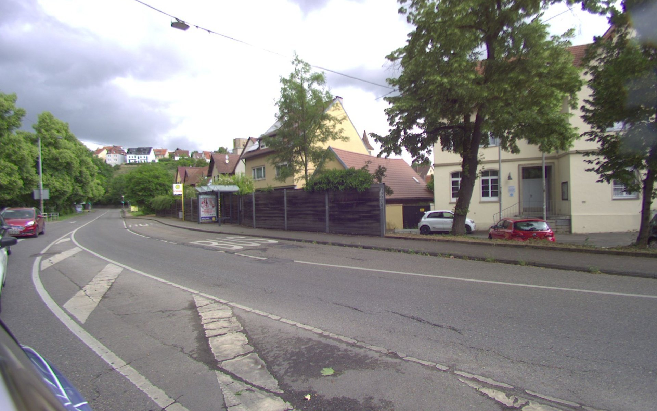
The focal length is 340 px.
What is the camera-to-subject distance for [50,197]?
47396 millimetres

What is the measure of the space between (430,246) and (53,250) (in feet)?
45.0

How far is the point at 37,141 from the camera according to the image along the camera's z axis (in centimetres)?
4927

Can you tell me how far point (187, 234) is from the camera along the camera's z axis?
2001 cm

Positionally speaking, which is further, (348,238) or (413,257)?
(348,238)

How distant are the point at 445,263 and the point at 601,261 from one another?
3234 mm

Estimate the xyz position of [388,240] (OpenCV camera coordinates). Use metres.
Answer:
(2.38, 1.29, 12.43)

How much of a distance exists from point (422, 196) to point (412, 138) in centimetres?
1918

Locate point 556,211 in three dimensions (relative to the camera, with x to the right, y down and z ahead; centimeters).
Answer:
(1505, 45, 2202)

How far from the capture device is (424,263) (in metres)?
8.52

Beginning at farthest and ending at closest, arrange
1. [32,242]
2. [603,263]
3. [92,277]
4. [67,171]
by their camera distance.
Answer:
1. [67,171]
2. [32,242]
3. [92,277]
4. [603,263]

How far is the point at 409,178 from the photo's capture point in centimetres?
3602

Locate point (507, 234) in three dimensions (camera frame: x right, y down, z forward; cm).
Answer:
(754, 118, 1396)

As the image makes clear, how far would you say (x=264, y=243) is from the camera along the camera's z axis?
1388 centimetres

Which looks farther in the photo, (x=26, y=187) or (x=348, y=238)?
(x=26, y=187)

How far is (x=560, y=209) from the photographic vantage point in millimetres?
21931

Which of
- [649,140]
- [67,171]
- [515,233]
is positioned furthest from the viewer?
[67,171]

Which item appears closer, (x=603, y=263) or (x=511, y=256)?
(x=603, y=263)

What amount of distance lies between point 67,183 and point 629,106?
199 ft

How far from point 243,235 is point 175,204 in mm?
24784

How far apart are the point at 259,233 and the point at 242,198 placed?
247 inches

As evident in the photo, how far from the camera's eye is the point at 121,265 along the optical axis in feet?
30.4

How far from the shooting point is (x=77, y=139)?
6074 centimetres
